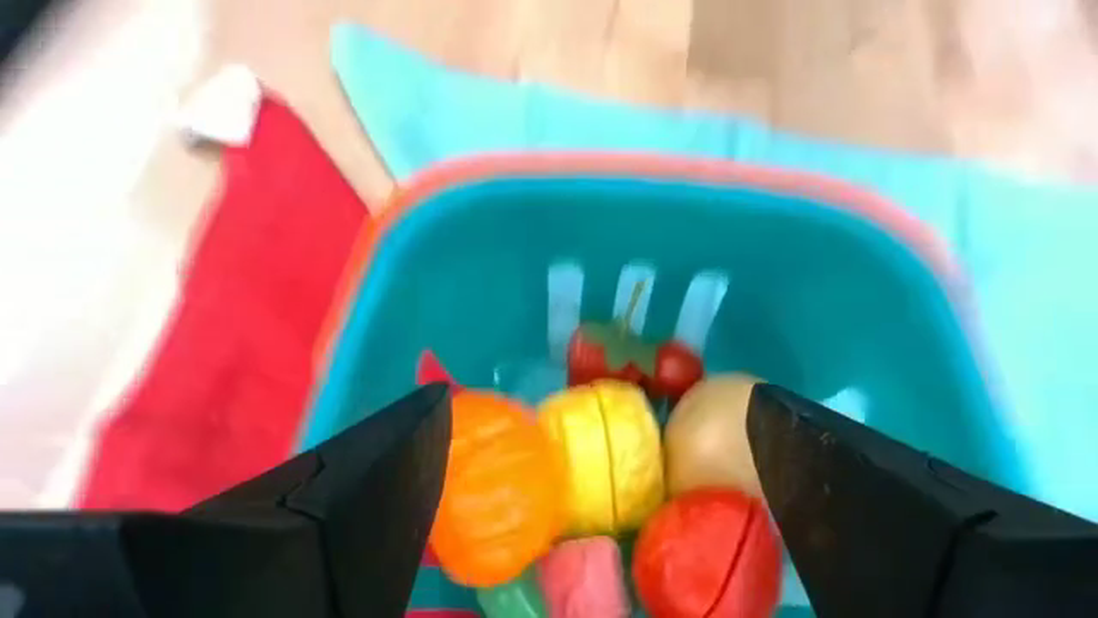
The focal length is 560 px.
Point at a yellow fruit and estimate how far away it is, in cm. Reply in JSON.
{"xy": [596, 419], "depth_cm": 18.5}
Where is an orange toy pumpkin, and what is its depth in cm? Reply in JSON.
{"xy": [501, 505], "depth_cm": 15.0}
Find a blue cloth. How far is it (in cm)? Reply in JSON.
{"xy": [440, 114], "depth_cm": 30.3}
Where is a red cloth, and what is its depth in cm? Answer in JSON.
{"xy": [203, 426], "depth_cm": 22.6}
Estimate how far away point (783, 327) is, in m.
0.20
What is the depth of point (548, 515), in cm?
16.2
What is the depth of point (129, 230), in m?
0.27
